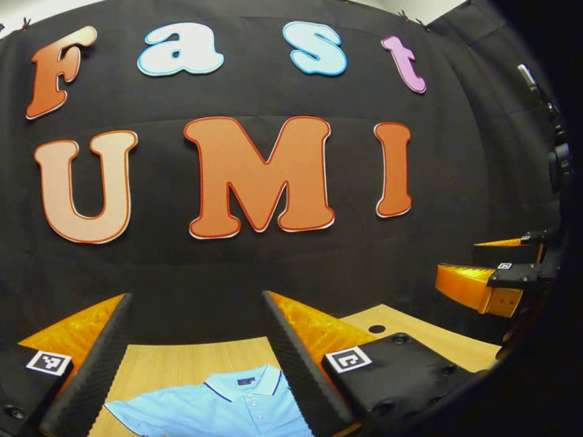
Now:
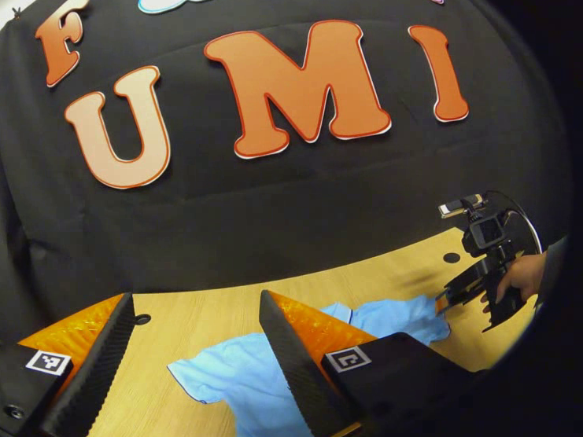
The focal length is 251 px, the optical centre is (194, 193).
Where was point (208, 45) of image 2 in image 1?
[188, 124]
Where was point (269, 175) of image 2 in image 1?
[215, 255]
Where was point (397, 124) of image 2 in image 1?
[339, 220]
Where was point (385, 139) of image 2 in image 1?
[325, 232]
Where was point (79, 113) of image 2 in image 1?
[49, 156]
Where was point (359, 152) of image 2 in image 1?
[300, 242]
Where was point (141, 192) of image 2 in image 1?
[91, 249]
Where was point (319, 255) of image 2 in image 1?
[248, 326]
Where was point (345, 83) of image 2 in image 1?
[300, 181]
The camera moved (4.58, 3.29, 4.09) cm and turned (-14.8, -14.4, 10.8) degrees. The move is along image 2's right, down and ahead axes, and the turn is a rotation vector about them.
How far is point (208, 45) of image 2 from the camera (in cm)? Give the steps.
Match in image 1: (188, 124)
Lens distortion: too large to triangulate
Depth ≈ 45.8 cm
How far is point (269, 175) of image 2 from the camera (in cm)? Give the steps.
Match in image 1: (215, 255)
Lens distortion: too large to triangulate
Depth ≈ 54.4 cm
